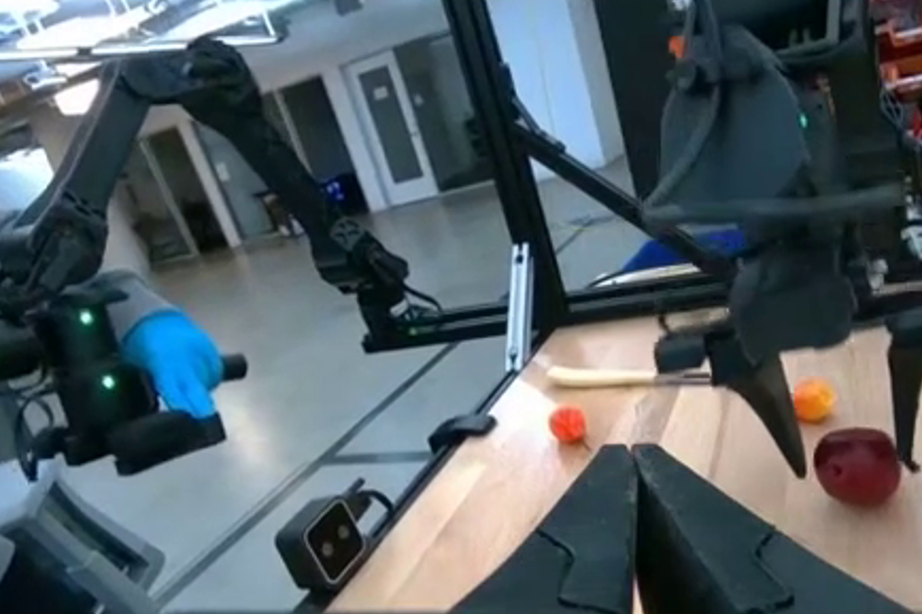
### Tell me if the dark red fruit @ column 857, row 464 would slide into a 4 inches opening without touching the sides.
Yes

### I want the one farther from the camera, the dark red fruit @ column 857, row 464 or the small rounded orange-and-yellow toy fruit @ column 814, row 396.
small rounded orange-and-yellow toy fruit

